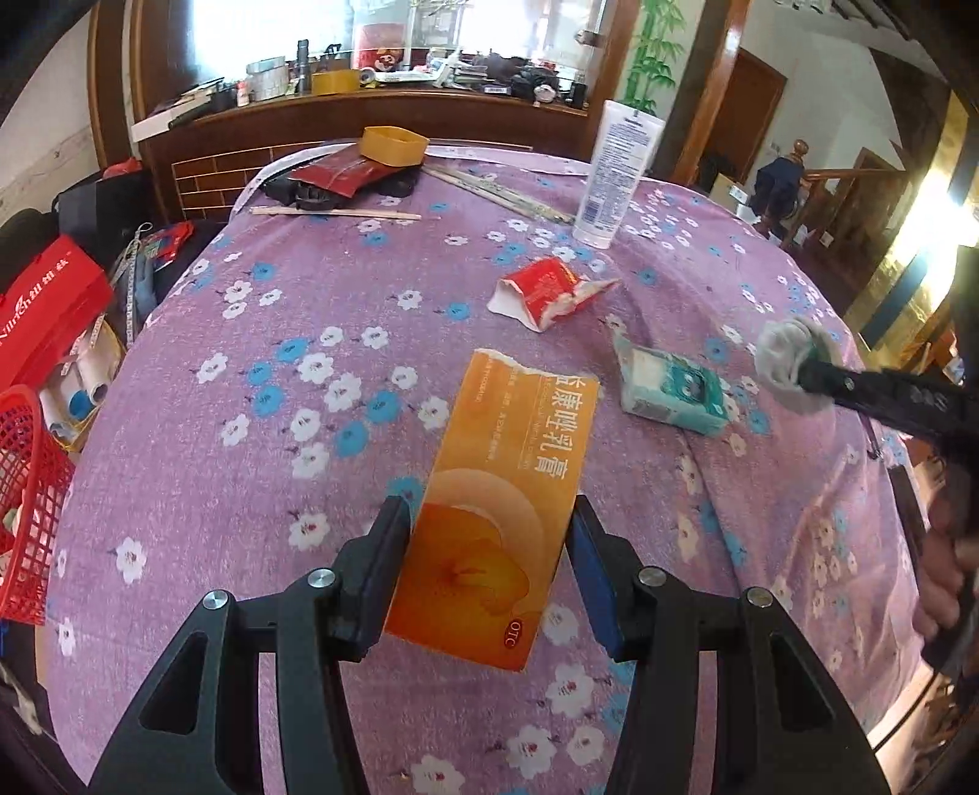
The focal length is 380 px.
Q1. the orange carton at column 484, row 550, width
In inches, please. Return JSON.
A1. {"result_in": 1.8}

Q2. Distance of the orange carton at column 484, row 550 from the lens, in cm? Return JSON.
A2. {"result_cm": 10.6}

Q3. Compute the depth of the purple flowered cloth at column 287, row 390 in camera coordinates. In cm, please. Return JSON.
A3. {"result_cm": 20.7}

